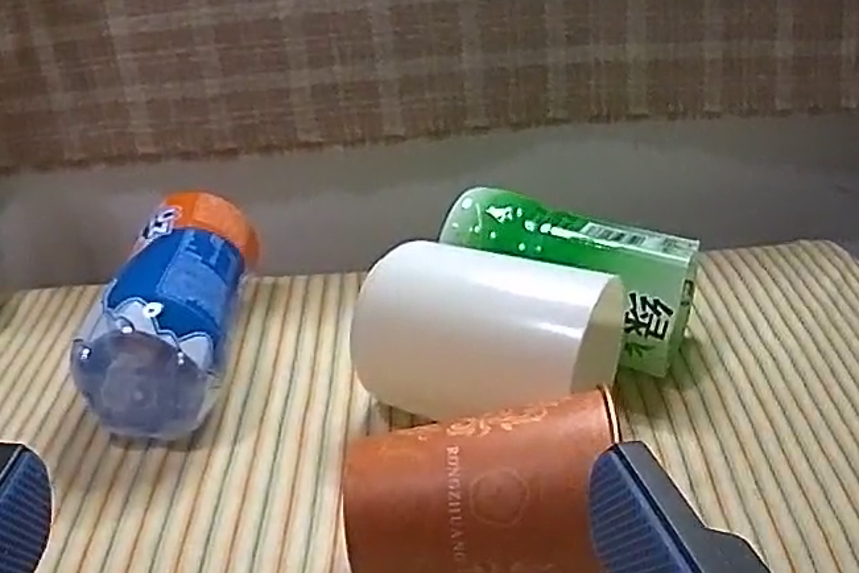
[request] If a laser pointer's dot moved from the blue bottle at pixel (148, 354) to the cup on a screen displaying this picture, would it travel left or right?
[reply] Right
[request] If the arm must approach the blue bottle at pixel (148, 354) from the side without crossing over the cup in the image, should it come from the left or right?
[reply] Left
